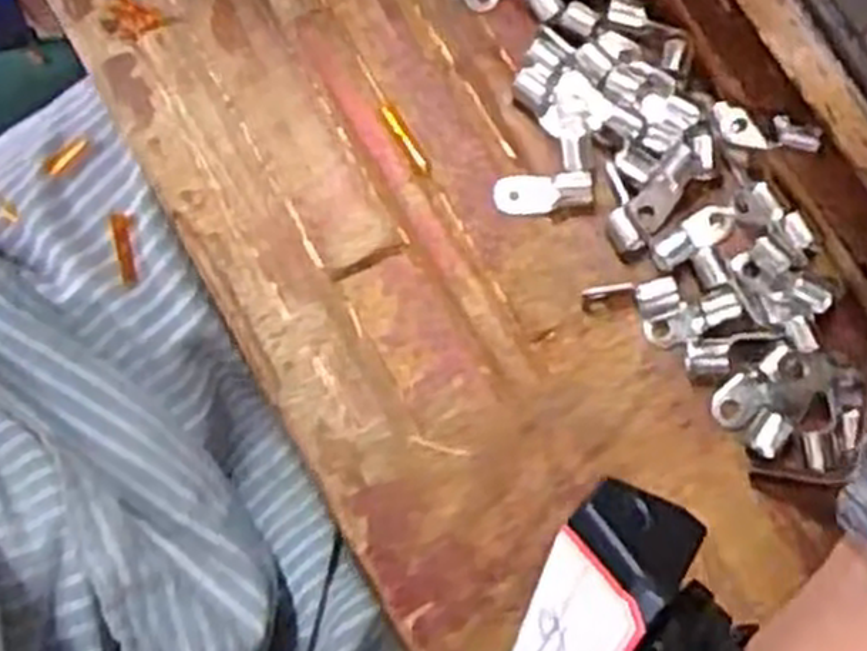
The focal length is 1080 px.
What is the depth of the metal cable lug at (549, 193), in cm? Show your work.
Endpoints: (492, 199), (594, 190)
Physical size: about 3.4 cm
Size in pixels = sqrt((594 - 492)^2 + (199 - 190)^2) = 102 px
Depth = focal length * physical size / size in pixels = 1080 * 3.4 / 102 = 36.0 cm
